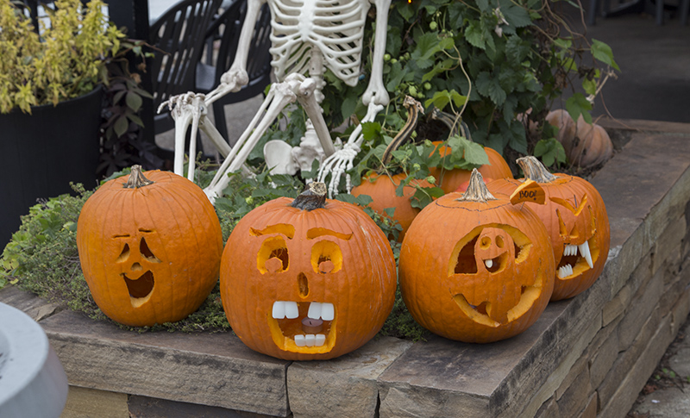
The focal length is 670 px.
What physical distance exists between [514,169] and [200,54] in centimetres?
228

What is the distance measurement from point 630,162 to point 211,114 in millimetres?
4949

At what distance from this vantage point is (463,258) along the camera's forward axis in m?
1.93

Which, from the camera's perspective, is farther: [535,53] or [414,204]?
[535,53]

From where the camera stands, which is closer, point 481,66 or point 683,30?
point 481,66

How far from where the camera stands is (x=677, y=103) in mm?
6688

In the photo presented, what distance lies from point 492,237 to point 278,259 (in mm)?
568

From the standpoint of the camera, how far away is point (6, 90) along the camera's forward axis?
3.25m

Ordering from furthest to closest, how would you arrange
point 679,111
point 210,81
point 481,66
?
point 679,111, point 210,81, point 481,66

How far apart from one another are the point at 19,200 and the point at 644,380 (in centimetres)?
325

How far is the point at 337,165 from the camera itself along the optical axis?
2572 millimetres

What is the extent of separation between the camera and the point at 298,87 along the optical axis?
2.47m

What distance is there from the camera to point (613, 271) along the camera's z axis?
2.48 meters

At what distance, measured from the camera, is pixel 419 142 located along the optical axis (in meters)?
3.17

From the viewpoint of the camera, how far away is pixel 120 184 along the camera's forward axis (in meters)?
2.00

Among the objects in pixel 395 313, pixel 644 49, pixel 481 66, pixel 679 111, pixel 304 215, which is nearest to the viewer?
pixel 304 215

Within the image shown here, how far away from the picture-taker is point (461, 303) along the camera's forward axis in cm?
181

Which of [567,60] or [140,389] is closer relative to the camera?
[140,389]

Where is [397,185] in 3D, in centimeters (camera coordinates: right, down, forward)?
(19, -9, 247)

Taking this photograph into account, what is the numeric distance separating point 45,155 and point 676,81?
6765mm

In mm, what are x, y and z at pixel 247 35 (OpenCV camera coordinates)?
(-429, -760, 2932)

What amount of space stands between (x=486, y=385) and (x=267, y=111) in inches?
53.2

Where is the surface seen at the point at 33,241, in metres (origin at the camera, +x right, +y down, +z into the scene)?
(-1.20, 0.13, 2.58)
